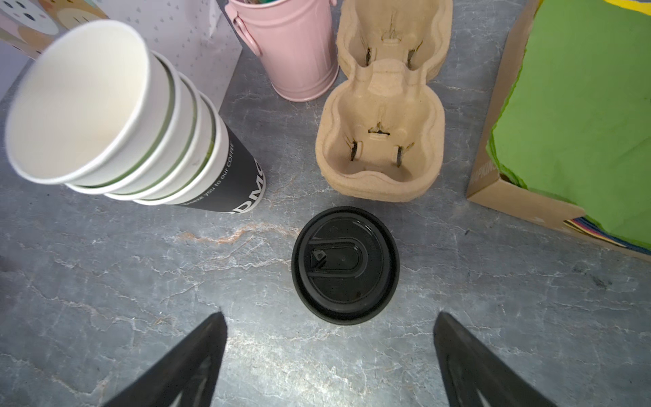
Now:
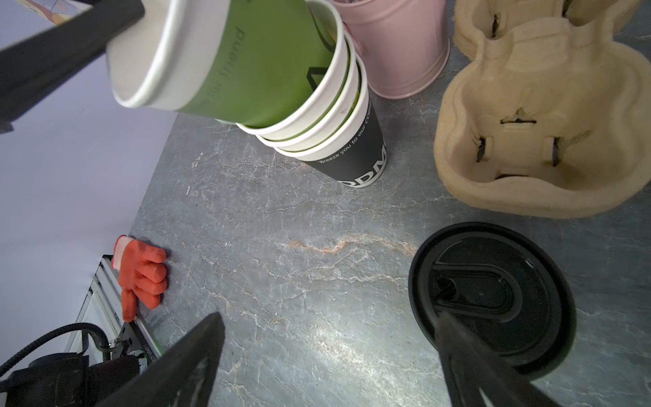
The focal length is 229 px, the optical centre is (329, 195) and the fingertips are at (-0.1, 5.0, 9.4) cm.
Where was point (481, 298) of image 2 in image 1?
[342, 263]
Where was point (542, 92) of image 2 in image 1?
[391, 112]
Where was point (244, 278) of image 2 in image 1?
[119, 280]
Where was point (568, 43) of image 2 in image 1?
[403, 80]
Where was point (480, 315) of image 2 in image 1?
[341, 275]
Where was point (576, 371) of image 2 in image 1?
[406, 312]
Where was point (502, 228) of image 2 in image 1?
[363, 211]
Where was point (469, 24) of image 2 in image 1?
[345, 51]
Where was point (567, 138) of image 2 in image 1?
[404, 147]
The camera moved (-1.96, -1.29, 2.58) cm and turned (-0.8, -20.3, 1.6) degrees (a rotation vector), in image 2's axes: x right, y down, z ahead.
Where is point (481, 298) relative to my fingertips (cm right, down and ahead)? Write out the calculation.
Match in image 1: (342, 263)
Lens distortion: small
Corrected for the turn = (342, 263) rotated by (0.8, 20.3, -1.6) degrees = (431, 264)
Shift in x = 431 - 481 = -50 px
Pixels from centre = 431 - 329 = 102 px
Depth = (focal length * move right - pixels from centre * move ahead) / shift = (229 * (-1.96) - 102 * 2.58) / (-50) = (-448.84 - 263.16) / (-50) = -712 / (-50) = 14.2 cm
Right of the camera: about 9.5 cm
Down from the camera: about 6.0 cm
From the fingertips = (right, down, depth) - fingertips = (9.5, 6.0, 14.2) - (-0.1, 5.0, 9.4) = (9.6, 1.0, 4.8) cm
If I closed now, would that point be between the fingertips? no
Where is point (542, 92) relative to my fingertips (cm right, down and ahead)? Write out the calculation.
Match in image 1: (391, 112)
Lens distortion: small
Corrected for the turn = (391, 112) rotated by (0.8, 20.3, -1.6) degrees = (490, 89)
Shift in x = 490 - 542 = -52 px
Pixels from centre = 490 - 329 = 161 px
Depth = (focal length * move right - pixels from centre * move ahead) / shift = (229 * (-1.96) - 161 * 2.58) / (-52) = (-448.84 - 415.38) / (-52) = -864.22 / (-52) = 16.6 cm
Right of the camera: about 15.5 cm
Down from the camera: about -7.0 cm
From the fingertips = (right, down, depth) - fingertips = (15.5, -7.0, 16.6) - (-0.1, 5.0, 9.4) = (15.6, -12.0, 7.2) cm
If I closed now, would that point be between the fingertips? no
